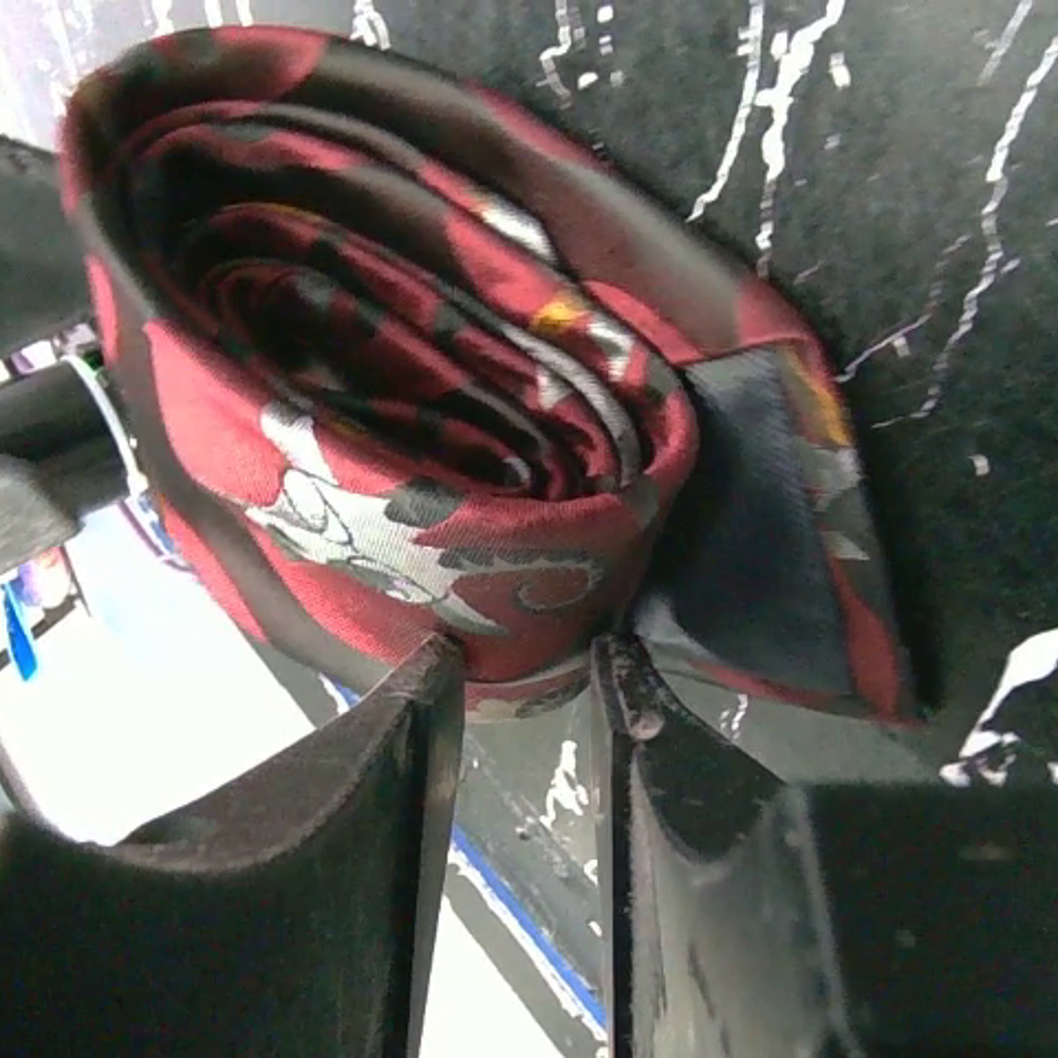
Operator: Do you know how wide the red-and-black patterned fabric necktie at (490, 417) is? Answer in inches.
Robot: 3.8
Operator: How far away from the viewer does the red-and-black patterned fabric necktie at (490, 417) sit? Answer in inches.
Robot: 5.5
